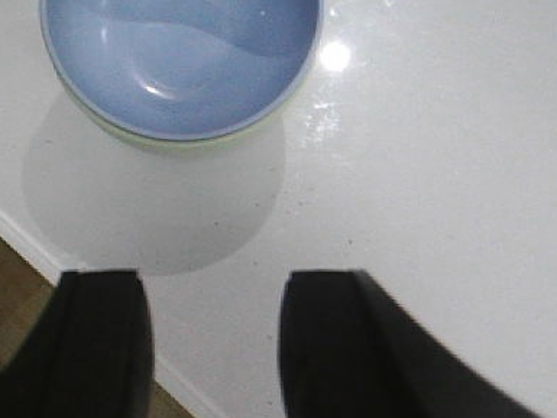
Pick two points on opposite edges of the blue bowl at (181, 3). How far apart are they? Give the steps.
Physical size ≈ 13.4 cm
Edge pixels: (41, 7), (320, 7)
Size in pixels = 320 - 41 = 279 px
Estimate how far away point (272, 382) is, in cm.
34.0
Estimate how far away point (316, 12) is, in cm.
34.4
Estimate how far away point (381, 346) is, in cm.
9.3
